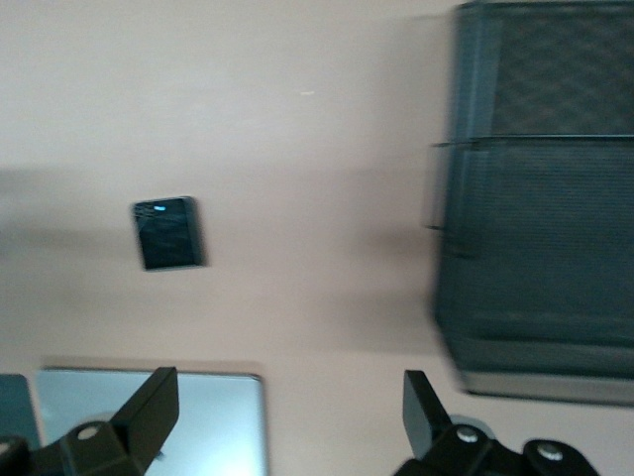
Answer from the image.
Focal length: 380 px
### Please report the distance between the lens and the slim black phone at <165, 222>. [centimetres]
45.1 cm.

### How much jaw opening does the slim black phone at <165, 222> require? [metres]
0.077 m.

